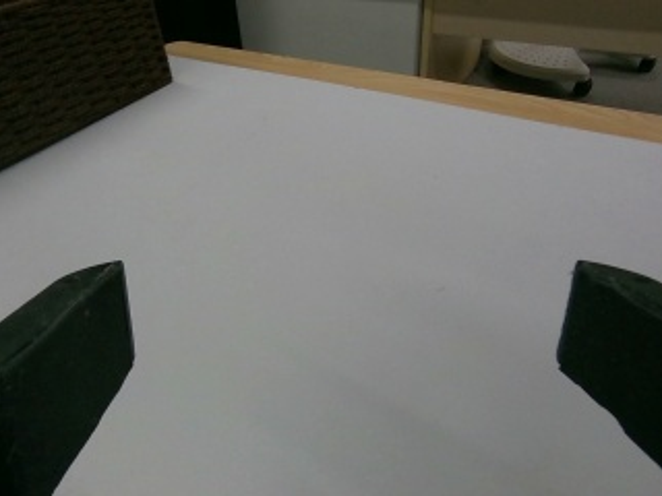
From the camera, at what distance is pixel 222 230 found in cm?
31.6

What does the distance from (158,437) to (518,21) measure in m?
1.444

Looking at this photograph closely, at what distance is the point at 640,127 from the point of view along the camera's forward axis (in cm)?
39.8

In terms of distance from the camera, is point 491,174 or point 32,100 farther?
point 32,100

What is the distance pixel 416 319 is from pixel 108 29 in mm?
424

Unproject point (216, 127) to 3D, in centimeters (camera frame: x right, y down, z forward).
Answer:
(-11.3, -11.9, 43.5)

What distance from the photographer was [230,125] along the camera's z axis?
1.427ft

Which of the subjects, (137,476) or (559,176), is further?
(559,176)

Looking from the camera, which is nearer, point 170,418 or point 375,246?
point 170,418

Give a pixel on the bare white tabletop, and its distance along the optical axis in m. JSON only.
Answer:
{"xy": [329, 187], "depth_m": 0.347}

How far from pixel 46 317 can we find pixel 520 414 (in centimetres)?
20.0

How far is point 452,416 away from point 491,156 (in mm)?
227

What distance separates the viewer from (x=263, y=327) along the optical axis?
25.0 cm

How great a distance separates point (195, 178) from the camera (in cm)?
36.8

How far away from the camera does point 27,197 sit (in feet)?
1.201

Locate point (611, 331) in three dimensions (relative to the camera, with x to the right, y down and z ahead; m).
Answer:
(0.050, 0.015, 0.083)

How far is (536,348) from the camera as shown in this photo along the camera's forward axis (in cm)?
23.0

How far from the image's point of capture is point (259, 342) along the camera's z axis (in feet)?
0.795
